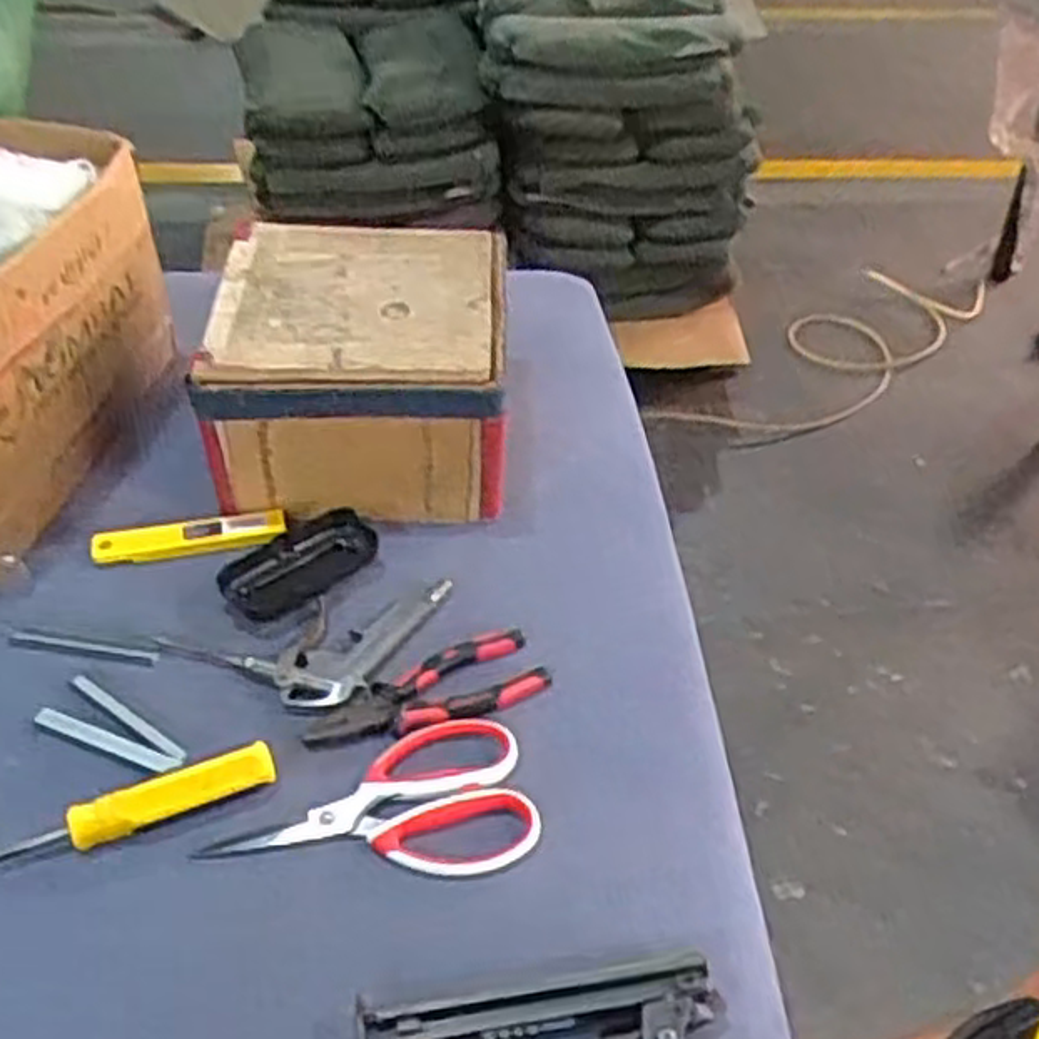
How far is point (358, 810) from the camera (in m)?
0.630
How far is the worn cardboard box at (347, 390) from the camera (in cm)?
84.9
